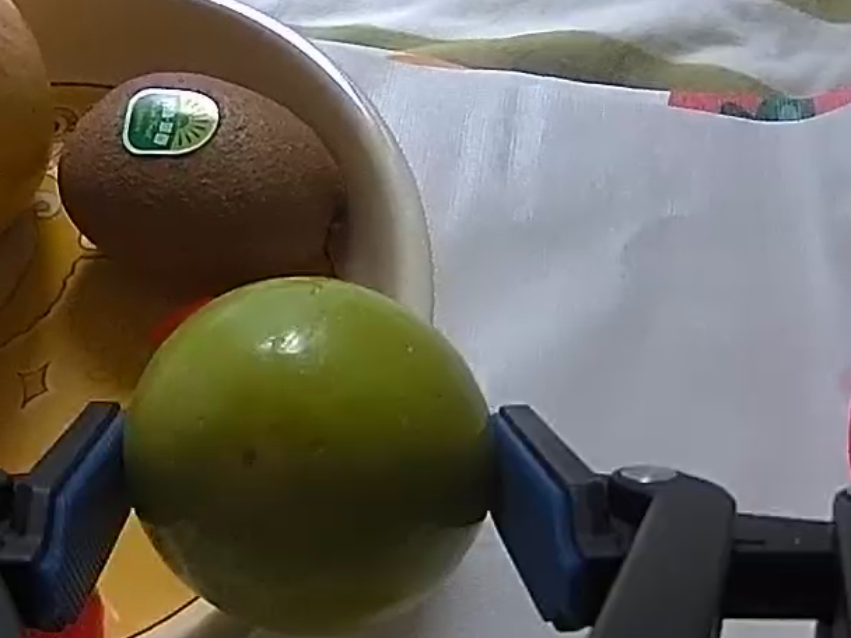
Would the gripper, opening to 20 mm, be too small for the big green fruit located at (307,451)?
yes
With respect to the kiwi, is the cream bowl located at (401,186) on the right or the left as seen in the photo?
right
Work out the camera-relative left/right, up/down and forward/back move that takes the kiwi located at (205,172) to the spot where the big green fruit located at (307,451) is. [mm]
right by 21 mm; down by 32 mm; back by 106 mm
